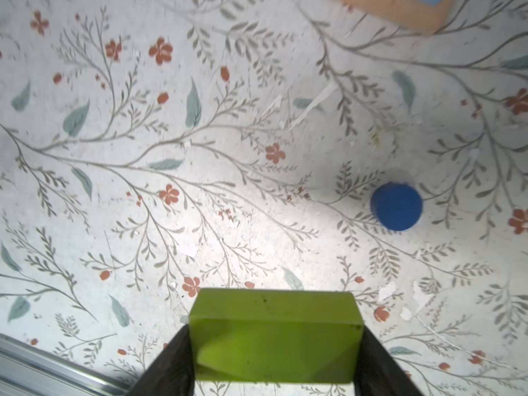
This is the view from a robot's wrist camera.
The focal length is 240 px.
Width-wise, the blue cylinder at pixel (395,206) comes in at 3.0cm.
From where the picture was taken, the lime bar at pixel (275,315) is about 8.2cm away.
Measured in 3D, the distance from the lime bar at pixel (275,315) to the table at pixel (133,143) is 16.7cm.
